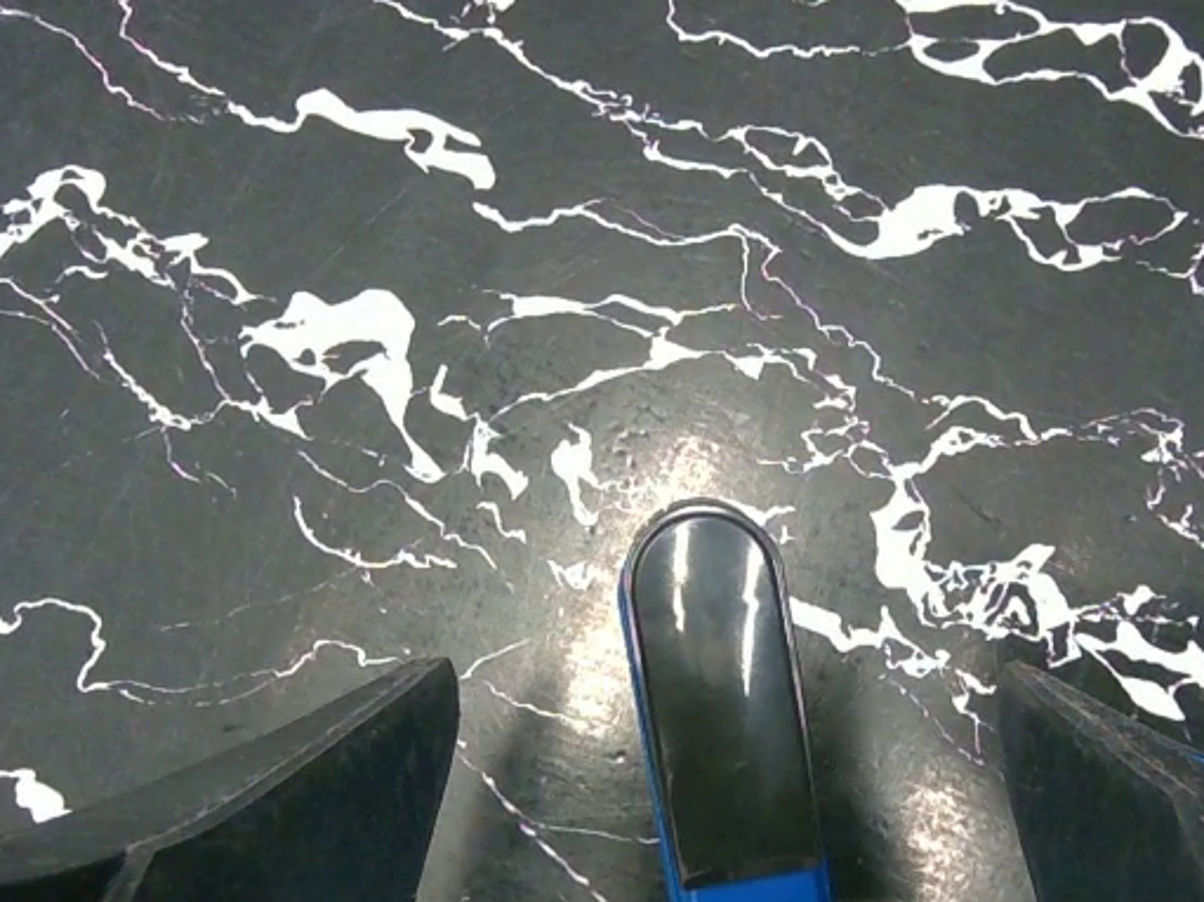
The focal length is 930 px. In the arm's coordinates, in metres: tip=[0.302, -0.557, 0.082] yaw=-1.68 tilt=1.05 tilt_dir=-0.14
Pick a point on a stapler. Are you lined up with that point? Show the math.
Stapler: pixel (724, 707)
Where the gripper would land if lowered vertically: (724, 685)
Gap right in the image ≈ 0.000 m
Gap up in the image ≈ -0.003 m
Image right, in the arm's axes = (cos(yaw), sin(yaw)) = (cos(-1.68), sin(-1.68)) = (-0.109, -0.994)
Image up, in the arm's axes = (-sin(yaw), cos(yaw)) = (0.994, -0.109)
Move = gap right × image right + gap up × image up = 0.000 × (-0.109, -0.994) + (-0.003) × (0.994, -0.109) = (-0.003, 0.000) m
New position = tip + move = (0.302, -0.557) + (-0.003, 0.000) = (0.299, -0.557) m
Length of the move = √((-0.003)² + 0.000²) = 0.003 m
Lined up (within 0.02 m)? 0.003 < 0.02, so yes
